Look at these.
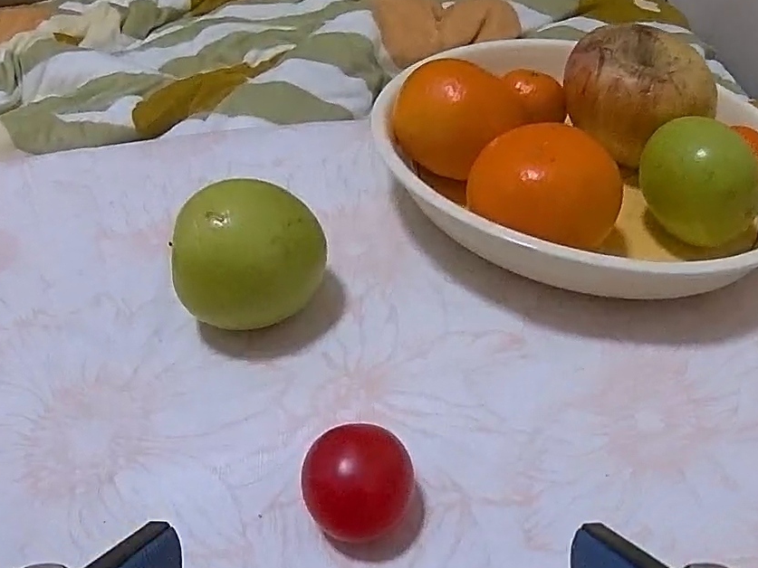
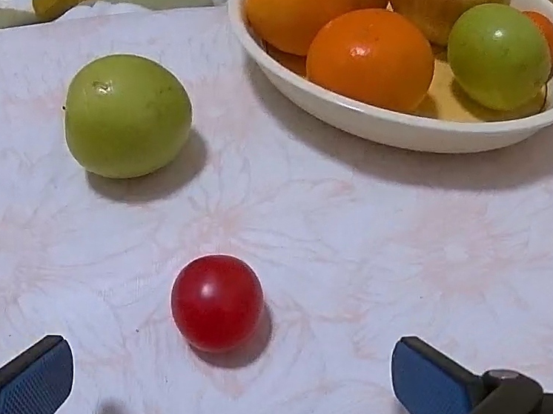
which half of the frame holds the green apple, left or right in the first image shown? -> left
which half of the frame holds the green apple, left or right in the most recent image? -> left
